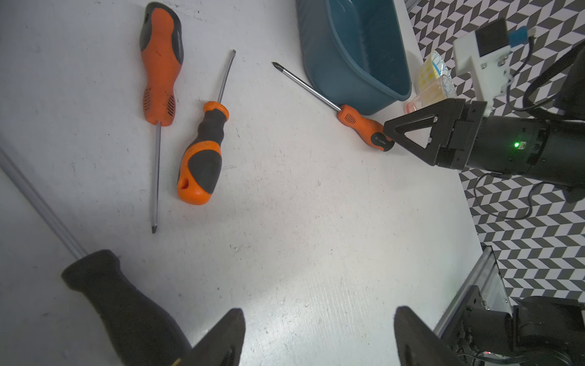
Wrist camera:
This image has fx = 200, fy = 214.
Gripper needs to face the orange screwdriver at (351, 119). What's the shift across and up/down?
2.5 inches to the right, then 1.7 inches up
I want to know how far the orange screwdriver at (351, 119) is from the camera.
11.1 inches
